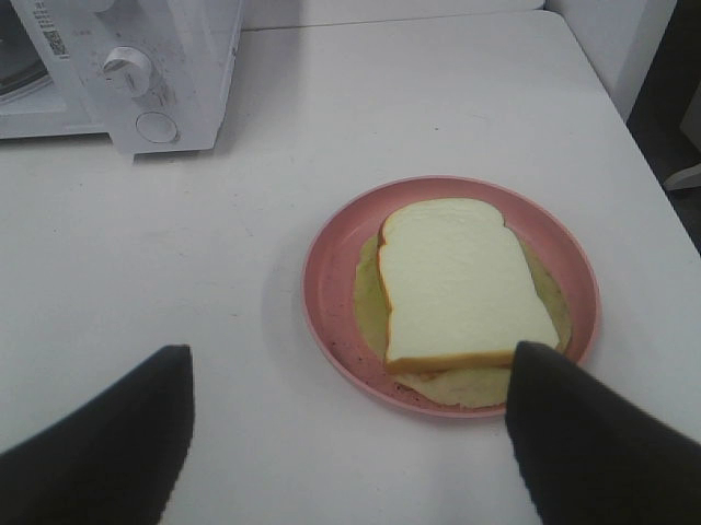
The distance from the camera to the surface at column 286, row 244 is 18.3 in.
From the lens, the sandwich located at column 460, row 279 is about 14.7 in away.
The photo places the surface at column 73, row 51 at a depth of 17.4 in.
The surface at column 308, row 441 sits 13.9 in from the camera.
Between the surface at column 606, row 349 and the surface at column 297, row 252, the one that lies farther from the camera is the surface at column 297, row 252.
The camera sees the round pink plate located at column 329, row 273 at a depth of 17.0 in.
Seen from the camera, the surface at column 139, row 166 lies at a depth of 21.2 in.
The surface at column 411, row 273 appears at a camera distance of 14.8 in.
